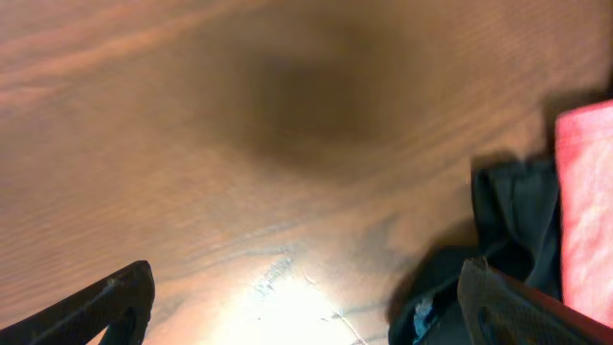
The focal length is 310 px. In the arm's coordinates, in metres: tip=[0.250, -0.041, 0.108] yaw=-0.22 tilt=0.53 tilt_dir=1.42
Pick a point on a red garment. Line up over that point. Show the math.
Red garment: at (584, 126)
Going straight down, the gripper lands at: (310, 240)
Offset right in the image ≈ 0.180 m
Offset up in the image ≈ 0.077 m
Image right, in the arm's axes = (cos(yaw), sin(yaw)) = (cos(-0.22), sin(-0.22)) = (0.976, -0.218)
Image up, in the arm's axes = (-sin(yaw), cos(yaw)) = (0.218, 0.976)
Move = offset right × image right + offset up × image up = 0.180 × (0.976, -0.218) + 0.077 × (0.218, 0.976) = (0.192, 0.036) m
Goal = tip + move = (0.250, -0.041) + (0.192, 0.036) = (0.442, -0.005) m
Length of the move = √(0.192² + 0.036²) = 0.195 m
Lined up before moving (within 0.02 m)? 0.195 ≥ 0.02, so no
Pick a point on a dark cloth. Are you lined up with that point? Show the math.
Dark cloth: at (515, 187)
Going straight down, the gripper lands at: (310, 240)
Offset right in the image ≈ 0.138 m
Offset up in the image ≈ 0.037 m
Image right, in the arm's axes = (cos(yaw), sin(yaw)) = (cos(-0.22), sin(-0.22)) = (0.976, -0.218)
Image up, in the arm's axes = (-sin(yaw), cos(yaw)) = (0.218, 0.976)
Move = offset right × image right + offset up × image up = 0.138 × (0.976, -0.218) + 0.037 × (0.218, 0.976) = (0.143, 0.006) m
Goal = tip + move = (0.250, -0.041) + (0.143, 0.006) = (0.393, -0.035) m
Length of the move = √(0.143² + 0.006²) = 0.143 m
Lined up (within 0.02 m)? 0.143 ≥ 0.02, so no
